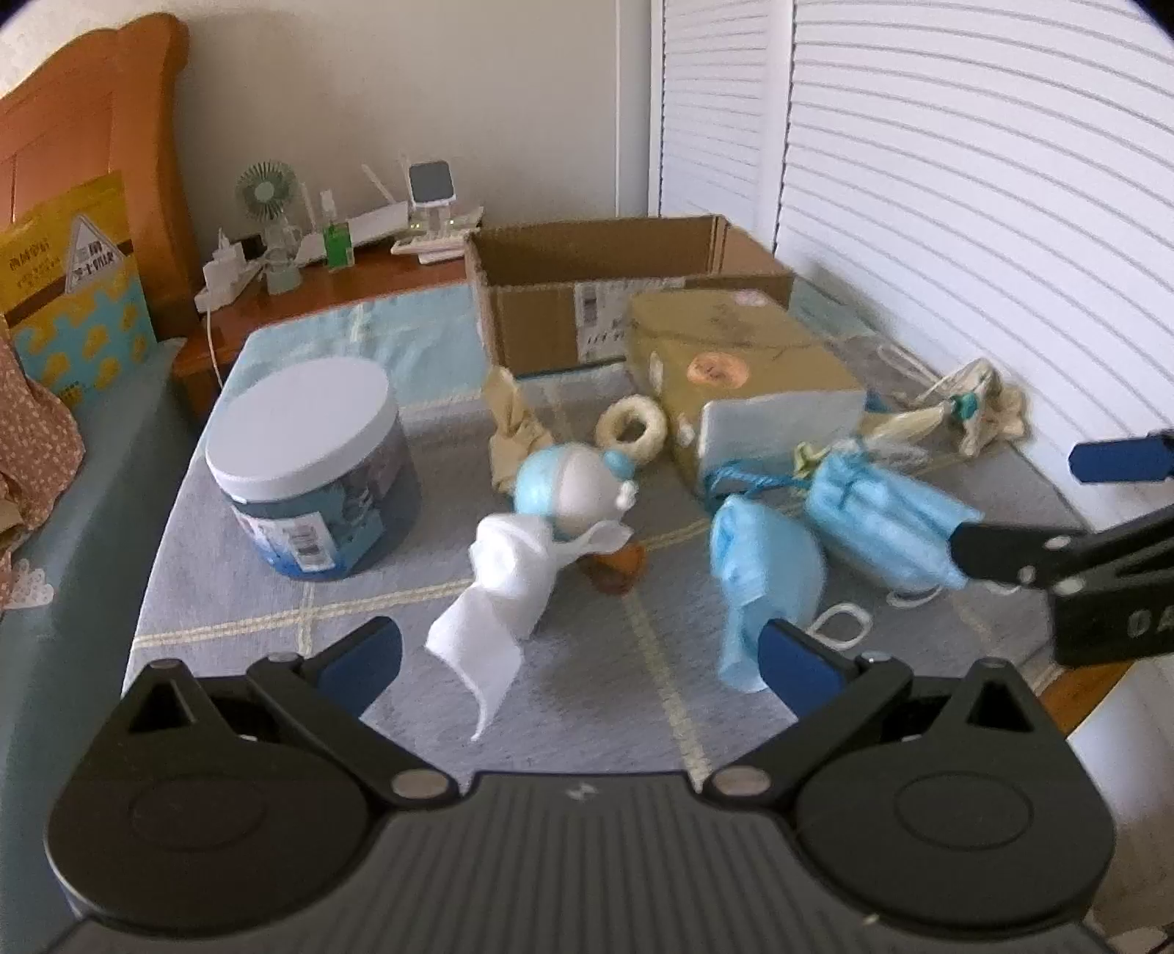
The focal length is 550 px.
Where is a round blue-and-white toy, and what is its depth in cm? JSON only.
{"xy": [572, 485], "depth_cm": 22.6}
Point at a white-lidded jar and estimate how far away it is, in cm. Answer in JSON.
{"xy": [307, 459], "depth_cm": 20.3}
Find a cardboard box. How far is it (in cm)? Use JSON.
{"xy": [556, 286], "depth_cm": 32.1}
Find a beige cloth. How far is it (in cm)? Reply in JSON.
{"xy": [519, 435], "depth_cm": 28.1}
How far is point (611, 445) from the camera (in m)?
0.291
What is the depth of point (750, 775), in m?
0.061
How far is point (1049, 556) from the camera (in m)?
0.105
